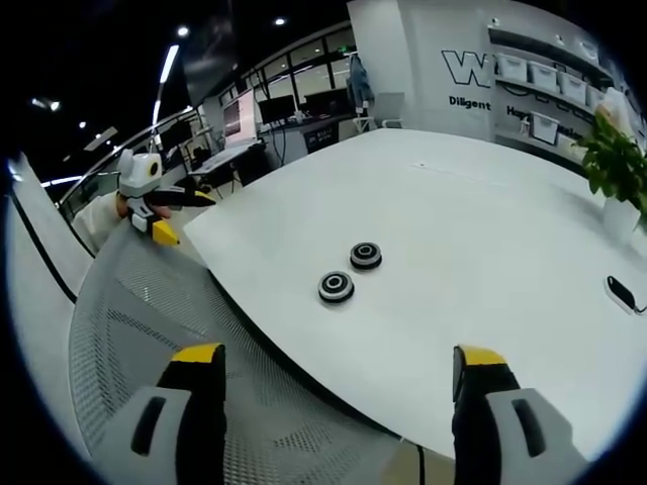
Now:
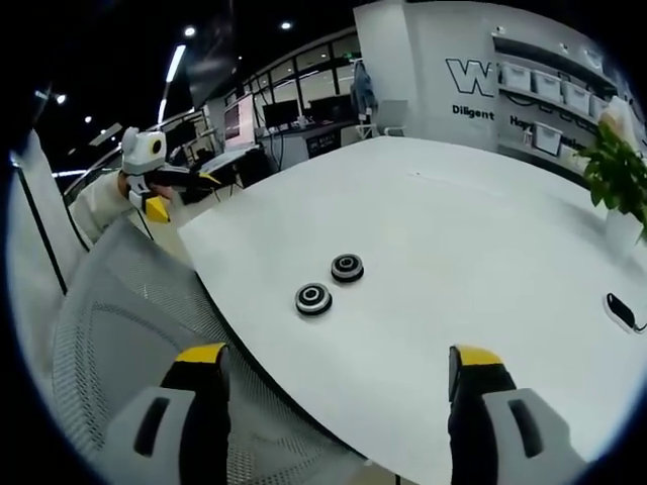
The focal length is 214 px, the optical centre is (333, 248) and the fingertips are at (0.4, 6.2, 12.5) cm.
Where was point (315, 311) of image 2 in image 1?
[338, 299]
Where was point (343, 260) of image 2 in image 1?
[362, 248]
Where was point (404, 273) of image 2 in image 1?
[419, 260]
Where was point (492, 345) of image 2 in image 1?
[497, 337]
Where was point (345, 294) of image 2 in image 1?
[365, 282]
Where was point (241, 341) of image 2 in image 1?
[262, 332]
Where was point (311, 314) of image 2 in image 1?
[335, 302]
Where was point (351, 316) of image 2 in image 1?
[371, 305]
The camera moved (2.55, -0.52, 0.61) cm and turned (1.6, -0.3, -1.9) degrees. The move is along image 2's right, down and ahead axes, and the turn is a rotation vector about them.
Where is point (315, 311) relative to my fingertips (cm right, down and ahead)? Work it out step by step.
Match in image 1: (338, 299)
Lens distortion: small
Without the rotation = (338, 299) rotated by (-1.6, 0.3, 1.9) degrees = (337, 306)
Disparity in x = 337 - 315 = 22 px
Pixels from centre = 337 - 333 = 4 px
Depth = (focal length * move right - pixels from centre * move ahead) / disparity = (214 * 2.55 - 4 * 0.61) / 22 = (545.7 - 2.44) / 22 = 543.26 / 22 = 24.7 cm
Right of the camera ~ -2.1 cm
Down from the camera ~ 7.6 cm
Offset = (right, down, depth) - fingertips = (-2.1, 7.6, 24.7) - (0.4, 6.2, 12.5) = (-2.5, 1.4, 12.2) cm
Is that point where the fingertips would close? no
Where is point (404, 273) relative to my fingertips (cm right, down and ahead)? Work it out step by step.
Match in image 1: (419, 260)
Lens distortion: too large to triangulate
Estimated depth ~ 27.8 cm
Right of the camera ~ 9.7 cm
Down from the camera ~ 3.4 cm
Offset = (right, down, depth) - fingertips = (9.7, 3.4, 27.8) - (0.4, 6.2, 12.5) = (9.3, -2.8, 15.3) cm
Is that point where the fingertips would close? no
